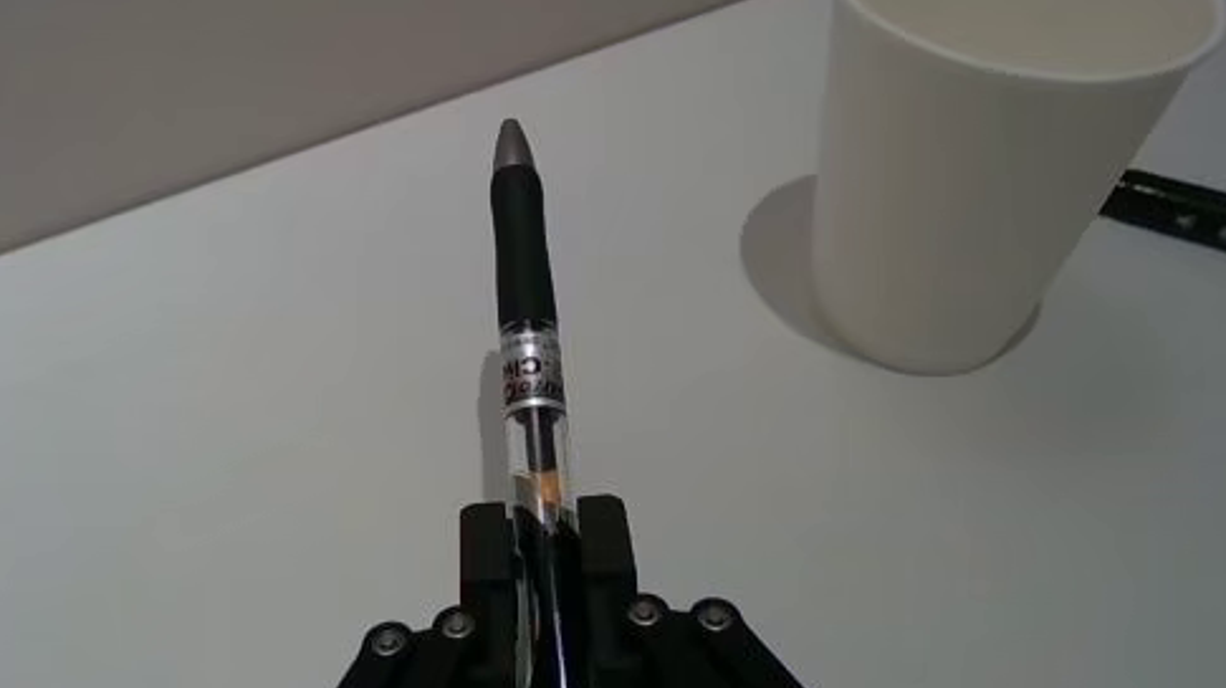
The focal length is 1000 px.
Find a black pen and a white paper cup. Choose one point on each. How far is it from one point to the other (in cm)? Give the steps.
Black pen: pixel (532, 355), depth ≈ 18.3 cm
White paper cup: pixel (1014, 36), depth ≈ 27.4 cm
Gap across the image ≈ 15.5 cm
Depth gap = 27.4 - 18.3 = 9.1 cm
Total distance = √(gap across the image² + depth gap²) = √(15.5² + 9.1²) = 18.0 cm
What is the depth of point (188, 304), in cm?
30.6
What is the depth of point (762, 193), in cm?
34.7
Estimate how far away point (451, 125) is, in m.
0.37
